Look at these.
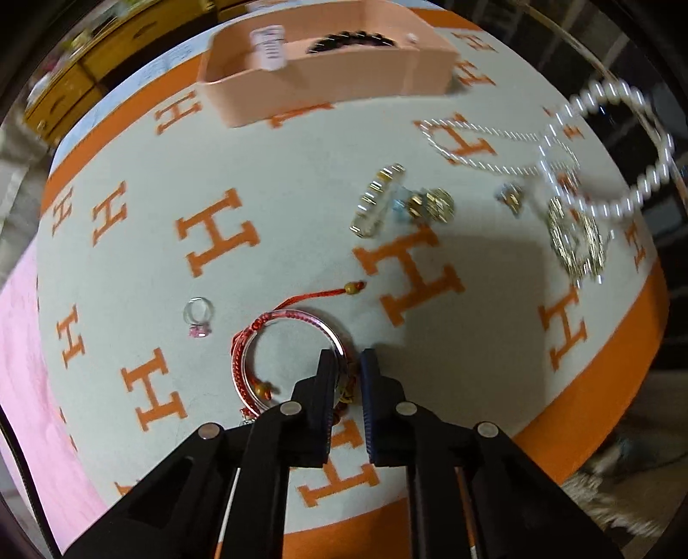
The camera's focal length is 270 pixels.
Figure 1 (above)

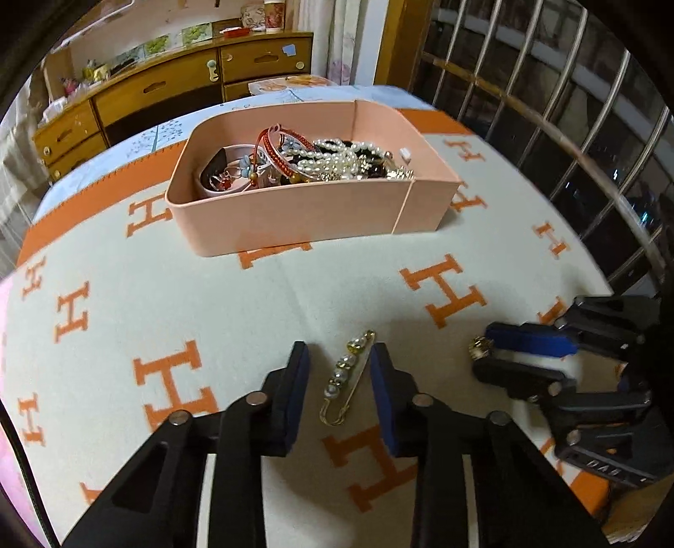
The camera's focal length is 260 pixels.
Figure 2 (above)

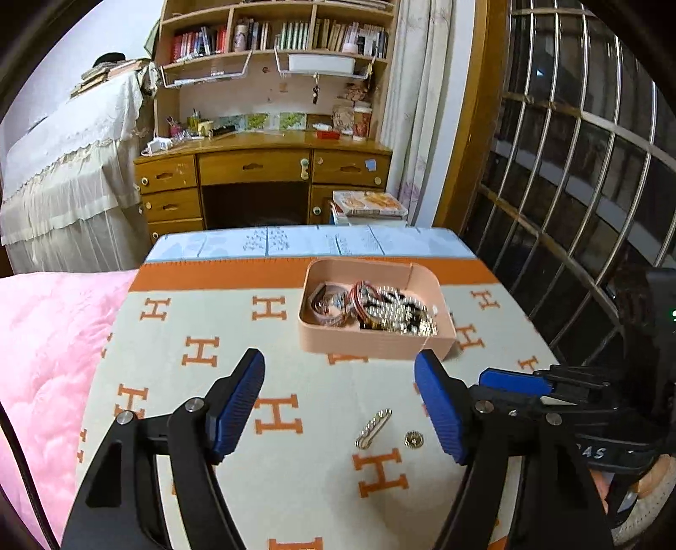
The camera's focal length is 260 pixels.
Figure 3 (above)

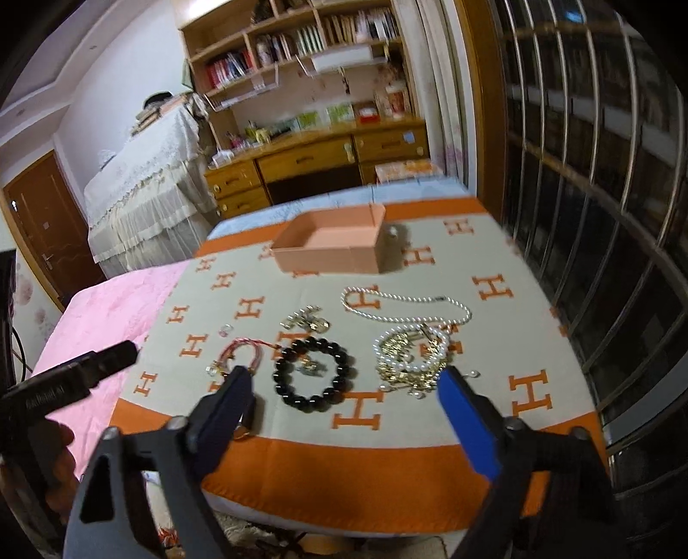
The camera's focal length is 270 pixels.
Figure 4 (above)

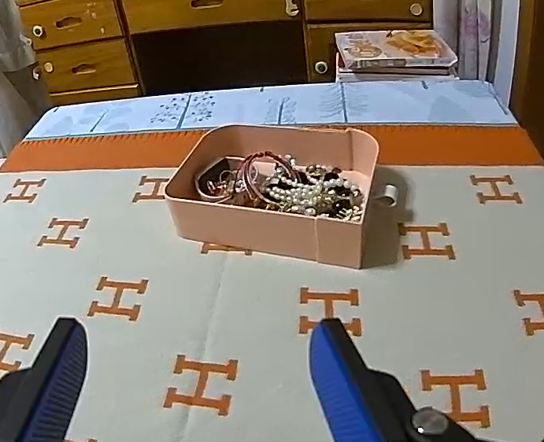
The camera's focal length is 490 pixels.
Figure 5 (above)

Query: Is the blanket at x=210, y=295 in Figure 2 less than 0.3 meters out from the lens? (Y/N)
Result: Y
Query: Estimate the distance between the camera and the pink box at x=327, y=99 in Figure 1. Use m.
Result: 0.151
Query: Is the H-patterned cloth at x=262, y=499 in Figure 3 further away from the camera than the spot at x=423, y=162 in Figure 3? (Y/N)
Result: N
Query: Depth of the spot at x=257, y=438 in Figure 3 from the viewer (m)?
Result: 0.209
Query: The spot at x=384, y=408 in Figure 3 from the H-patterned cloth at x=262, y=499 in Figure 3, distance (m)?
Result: 0.153
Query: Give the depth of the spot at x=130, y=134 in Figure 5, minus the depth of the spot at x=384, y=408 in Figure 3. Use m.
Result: 0.343
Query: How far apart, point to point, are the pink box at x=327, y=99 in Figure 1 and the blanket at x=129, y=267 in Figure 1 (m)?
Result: 0.181
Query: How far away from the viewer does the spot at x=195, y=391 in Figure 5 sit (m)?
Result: 0.316
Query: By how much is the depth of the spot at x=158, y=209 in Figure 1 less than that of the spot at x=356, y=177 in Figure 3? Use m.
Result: 0.922
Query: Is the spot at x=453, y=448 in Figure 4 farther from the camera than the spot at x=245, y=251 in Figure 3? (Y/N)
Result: N
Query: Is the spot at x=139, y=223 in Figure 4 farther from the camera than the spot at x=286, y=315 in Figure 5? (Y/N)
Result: Y
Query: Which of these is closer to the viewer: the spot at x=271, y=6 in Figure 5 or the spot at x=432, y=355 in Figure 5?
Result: spot at x=432, y=355 in Figure 5
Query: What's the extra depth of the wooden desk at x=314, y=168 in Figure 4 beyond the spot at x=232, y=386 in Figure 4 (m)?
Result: 1.076
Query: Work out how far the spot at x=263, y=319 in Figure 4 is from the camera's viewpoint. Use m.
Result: 0.361
